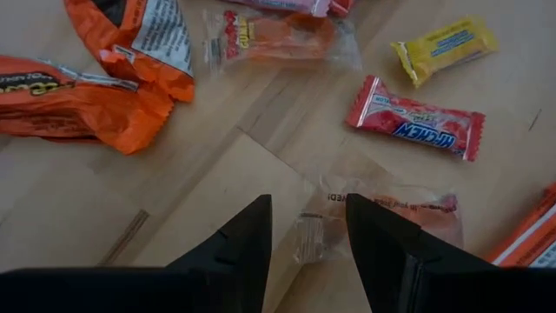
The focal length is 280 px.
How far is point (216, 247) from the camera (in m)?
0.066
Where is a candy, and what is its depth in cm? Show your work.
Pixel: (446, 129)
Opposite edges: (356, 98), (480, 140)
Apparent size = √((480 − 356)² + (140 − 98)²) = 131 px
Physical size ≈ 6.1 cm
Depth = focal length × physical size ÷ apparent size = 280 × 6.1 ÷ 131 = 13.0 cm
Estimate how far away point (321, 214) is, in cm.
12.2
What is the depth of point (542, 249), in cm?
11.2
